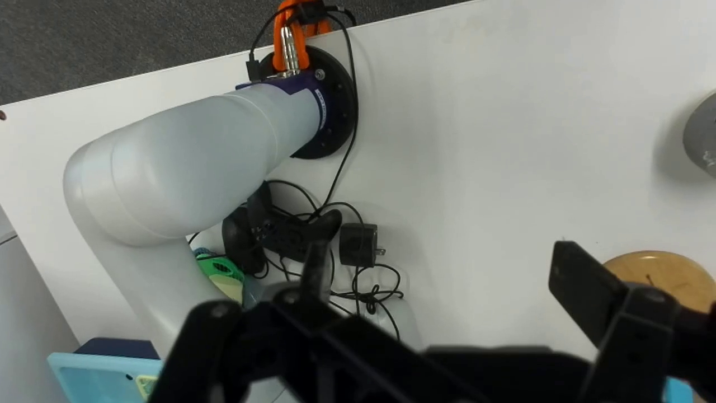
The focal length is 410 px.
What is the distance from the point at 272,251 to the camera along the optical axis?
66.6cm

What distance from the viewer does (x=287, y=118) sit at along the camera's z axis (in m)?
0.448

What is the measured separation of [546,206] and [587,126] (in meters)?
0.117

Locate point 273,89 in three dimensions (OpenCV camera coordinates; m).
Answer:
(-0.097, -0.129, 0.465)

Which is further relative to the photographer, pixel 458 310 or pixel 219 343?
pixel 458 310

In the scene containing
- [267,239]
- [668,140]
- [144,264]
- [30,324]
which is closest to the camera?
[144,264]

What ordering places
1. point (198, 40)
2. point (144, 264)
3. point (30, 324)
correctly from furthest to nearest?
point (198, 40) > point (30, 324) > point (144, 264)

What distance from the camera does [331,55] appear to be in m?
0.558

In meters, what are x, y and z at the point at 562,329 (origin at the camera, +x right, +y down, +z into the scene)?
(0.315, 0.197, 0.638)

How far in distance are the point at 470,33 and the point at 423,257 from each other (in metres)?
0.331

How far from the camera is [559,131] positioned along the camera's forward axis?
522mm

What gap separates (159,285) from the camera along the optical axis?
346 mm

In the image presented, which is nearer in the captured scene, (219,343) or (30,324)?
(219,343)

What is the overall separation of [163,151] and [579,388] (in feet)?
0.948

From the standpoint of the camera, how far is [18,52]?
66.92 inches

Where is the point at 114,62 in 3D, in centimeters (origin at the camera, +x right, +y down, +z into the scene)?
(-94.8, -54.5, 159.3)

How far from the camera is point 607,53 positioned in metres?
0.475

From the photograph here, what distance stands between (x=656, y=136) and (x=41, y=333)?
1.339 meters

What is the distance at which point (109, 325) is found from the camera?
946 mm

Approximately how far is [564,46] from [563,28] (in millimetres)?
19

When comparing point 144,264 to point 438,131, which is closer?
point 144,264

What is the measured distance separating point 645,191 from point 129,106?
77.8 cm

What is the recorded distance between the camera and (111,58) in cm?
159.0
